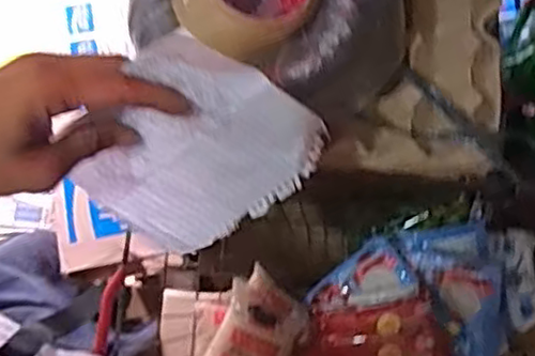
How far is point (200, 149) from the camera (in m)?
0.435
